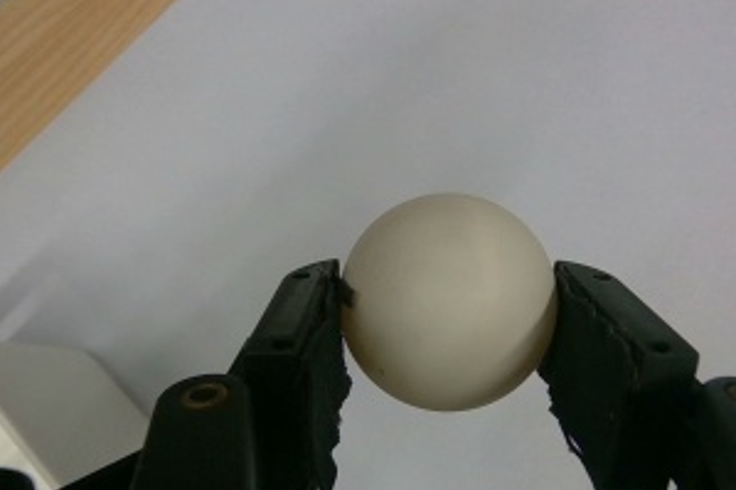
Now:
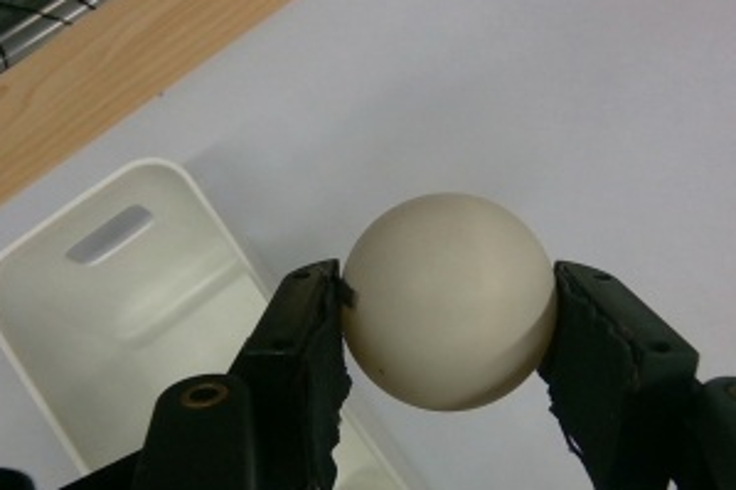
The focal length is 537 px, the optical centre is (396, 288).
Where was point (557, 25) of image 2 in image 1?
[416, 51]
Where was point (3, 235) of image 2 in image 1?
out of view
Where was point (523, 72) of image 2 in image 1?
[383, 113]
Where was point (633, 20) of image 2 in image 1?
[503, 33]
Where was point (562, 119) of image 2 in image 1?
[433, 162]
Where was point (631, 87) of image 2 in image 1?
[507, 114]
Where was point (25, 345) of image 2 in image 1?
out of view
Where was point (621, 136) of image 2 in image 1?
[502, 174]
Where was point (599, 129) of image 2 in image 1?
[476, 168]
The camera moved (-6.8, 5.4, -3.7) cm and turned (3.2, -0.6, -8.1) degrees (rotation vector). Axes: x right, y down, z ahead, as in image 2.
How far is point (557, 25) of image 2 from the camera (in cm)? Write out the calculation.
Same point in image 1: (416, 51)
Lens distortion: small
Corrected for the turn = (416, 51) rotated by (-3.2, 0.6, 8.1) degrees = (452, 91)
Shift in x = 452 - 557 = -105 px
Pixels from centre = 452 - 396 = 56 px
Depth = (focal length * move right - pixels from centre * move ahead) / shift = (537 * (-6.8) - 56 * (-3.7)) / (-105) = (-3651.6 - (-207.2)) / (-105) = -3444.4 / (-105) = 32.8 cm
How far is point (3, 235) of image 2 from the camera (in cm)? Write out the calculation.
Same point in image 1: out of view, so can't triangulate
Estimated depth ≈ 31.7 cm
